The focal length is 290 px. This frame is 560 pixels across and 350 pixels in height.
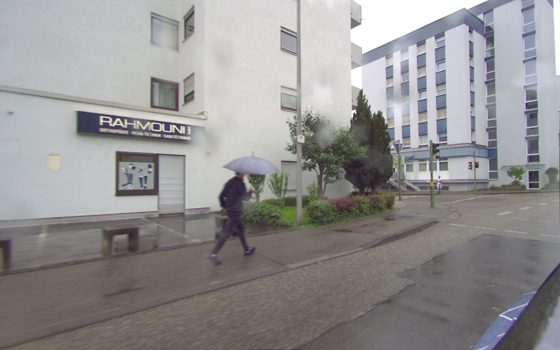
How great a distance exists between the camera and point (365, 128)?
42.0 ft

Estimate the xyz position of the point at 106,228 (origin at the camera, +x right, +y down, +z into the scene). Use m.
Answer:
(-5.21, 1.67, 8.86)

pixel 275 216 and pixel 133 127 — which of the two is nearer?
pixel 275 216

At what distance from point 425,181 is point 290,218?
32224 mm

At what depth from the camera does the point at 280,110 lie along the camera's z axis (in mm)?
13447

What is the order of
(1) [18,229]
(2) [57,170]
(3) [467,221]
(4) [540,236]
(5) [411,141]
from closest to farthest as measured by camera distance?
(4) [540,236] < (1) [18,229] < (2) [57,170] < (3) [467,221] < (5) [411,141]

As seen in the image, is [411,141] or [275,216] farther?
[411,141]

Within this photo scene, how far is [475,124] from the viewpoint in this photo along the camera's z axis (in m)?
32.5

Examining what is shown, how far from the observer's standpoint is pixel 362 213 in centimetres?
1004

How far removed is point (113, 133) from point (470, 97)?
117ft

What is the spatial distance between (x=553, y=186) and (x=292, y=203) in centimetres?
3180

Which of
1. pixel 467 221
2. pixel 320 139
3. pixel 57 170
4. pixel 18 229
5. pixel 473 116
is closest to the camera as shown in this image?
pixel 18 229

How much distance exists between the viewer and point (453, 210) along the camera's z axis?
1260 cm

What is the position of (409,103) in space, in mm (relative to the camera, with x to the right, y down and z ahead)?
(17177, -8492, 37411)

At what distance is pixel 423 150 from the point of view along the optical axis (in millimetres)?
35710

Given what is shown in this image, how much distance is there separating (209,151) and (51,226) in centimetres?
526

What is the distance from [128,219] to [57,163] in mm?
2473

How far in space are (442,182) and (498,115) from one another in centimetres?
1288

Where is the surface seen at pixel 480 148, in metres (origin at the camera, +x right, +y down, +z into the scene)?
(23.07, -2.49, 32.70)

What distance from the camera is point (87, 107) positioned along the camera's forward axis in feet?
28.5

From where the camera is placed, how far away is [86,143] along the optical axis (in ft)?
28.5

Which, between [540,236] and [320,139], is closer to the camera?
[540,236]

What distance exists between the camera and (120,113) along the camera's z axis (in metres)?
9.25
